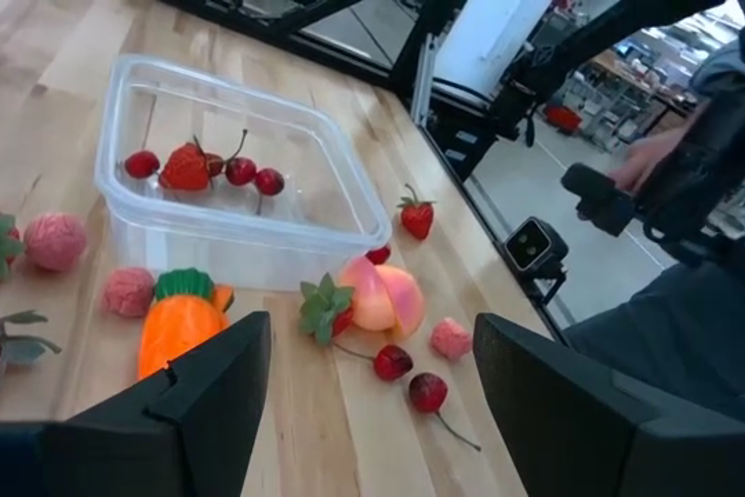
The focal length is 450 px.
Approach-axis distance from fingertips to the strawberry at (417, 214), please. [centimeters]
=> 31.3 centimetres.
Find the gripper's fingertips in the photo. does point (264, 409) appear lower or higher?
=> Lower.
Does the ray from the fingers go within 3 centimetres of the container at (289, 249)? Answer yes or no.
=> No.
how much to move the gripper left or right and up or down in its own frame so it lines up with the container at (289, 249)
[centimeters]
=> Left by 3.8 centimetres / down by 3.5 centimetres.
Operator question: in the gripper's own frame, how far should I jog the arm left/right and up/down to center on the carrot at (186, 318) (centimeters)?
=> Left by 7.8 centimetres / down by 4.3 centimetres.
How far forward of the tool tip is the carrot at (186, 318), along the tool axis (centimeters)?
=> 8.6 centimetres.
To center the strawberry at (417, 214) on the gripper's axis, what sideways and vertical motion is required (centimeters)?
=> Right by 6.8 centimetres / down by 5.5 centimetres.
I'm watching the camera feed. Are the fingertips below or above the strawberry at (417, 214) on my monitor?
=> Below.
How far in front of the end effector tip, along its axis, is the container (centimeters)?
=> 15.9 centimetres.
